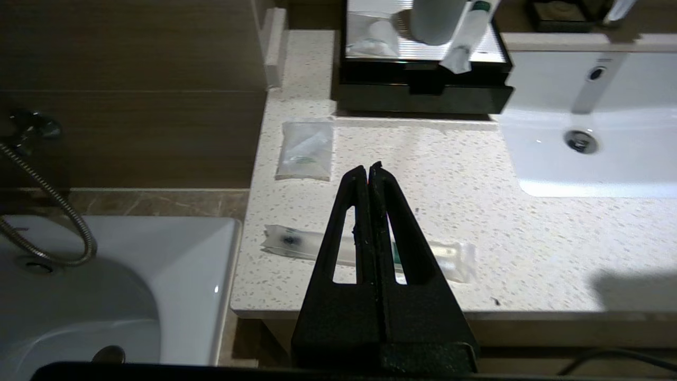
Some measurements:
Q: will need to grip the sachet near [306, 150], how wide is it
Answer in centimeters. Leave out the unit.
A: 6.1
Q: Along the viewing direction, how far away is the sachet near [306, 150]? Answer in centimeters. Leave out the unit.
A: 40.4
